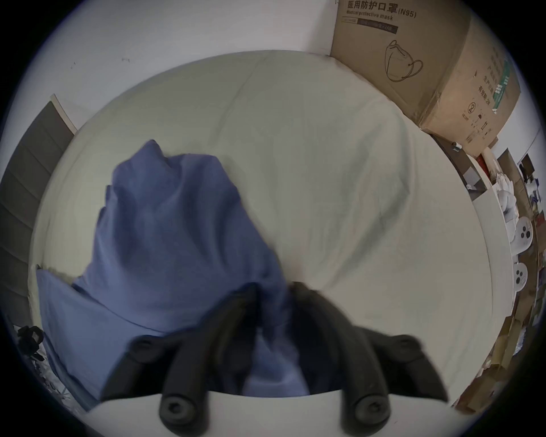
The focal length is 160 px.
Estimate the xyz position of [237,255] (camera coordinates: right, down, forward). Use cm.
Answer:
(-2.5, 2.6, 11.2)

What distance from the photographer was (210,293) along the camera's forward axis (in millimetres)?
100

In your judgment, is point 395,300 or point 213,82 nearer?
point 395,300

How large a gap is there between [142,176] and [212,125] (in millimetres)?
109

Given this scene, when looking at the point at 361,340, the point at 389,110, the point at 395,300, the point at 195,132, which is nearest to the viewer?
the point at 361,340

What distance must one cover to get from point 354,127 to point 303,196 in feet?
0.48

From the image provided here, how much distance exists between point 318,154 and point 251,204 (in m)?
0.09

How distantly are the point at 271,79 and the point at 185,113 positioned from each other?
180 mm

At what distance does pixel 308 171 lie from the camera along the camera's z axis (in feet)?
0.48

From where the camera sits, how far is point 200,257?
0.357 ft

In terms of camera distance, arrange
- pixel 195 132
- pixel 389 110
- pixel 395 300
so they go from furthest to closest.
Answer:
1. pixel 389 110
2. pixel 195 132
3. pixel 395 300

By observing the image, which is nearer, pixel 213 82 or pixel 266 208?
pixel 266 208

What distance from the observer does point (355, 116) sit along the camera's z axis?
0.20 metres

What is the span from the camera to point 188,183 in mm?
123

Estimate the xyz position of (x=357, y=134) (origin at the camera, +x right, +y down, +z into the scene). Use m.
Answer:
(0.111, -0.110, 0.174)

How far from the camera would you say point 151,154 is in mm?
121

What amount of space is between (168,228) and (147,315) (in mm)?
77

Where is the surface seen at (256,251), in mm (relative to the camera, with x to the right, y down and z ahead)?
(-11, 23, 112)

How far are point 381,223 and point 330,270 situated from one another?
68mm

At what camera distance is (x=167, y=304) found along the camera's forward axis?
3.69 inches

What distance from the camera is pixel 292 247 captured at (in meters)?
0.12

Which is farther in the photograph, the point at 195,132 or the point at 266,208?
the point at 195,132

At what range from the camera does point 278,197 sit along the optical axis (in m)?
0.13
